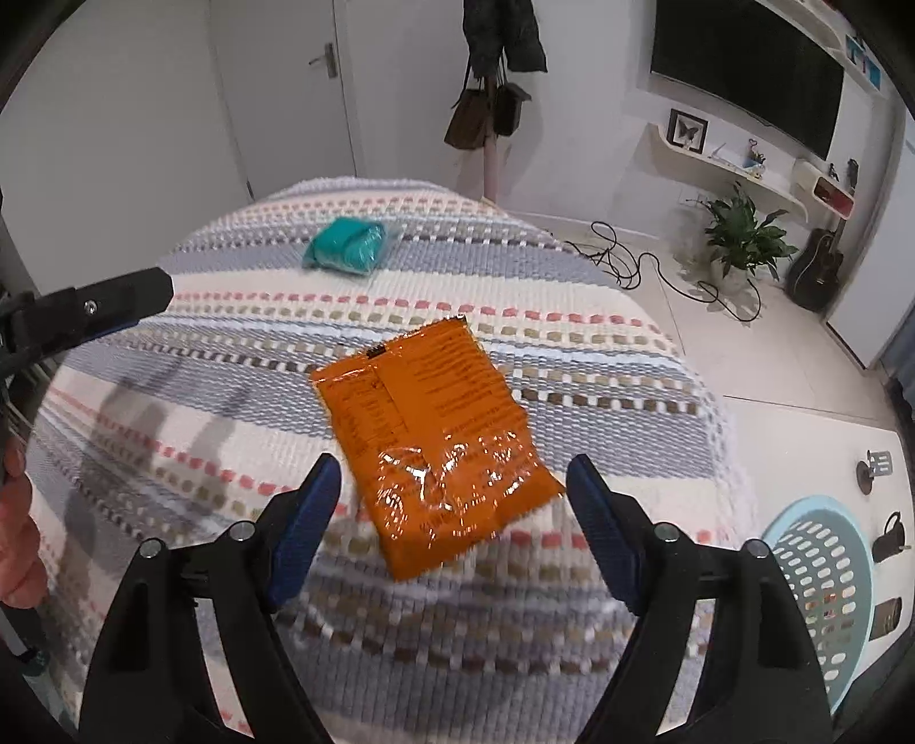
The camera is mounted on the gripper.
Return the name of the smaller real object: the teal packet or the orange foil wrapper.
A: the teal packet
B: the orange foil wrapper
A: the teal packet
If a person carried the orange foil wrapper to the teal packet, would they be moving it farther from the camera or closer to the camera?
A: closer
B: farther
B: farther
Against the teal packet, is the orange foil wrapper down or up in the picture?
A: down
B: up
A: down
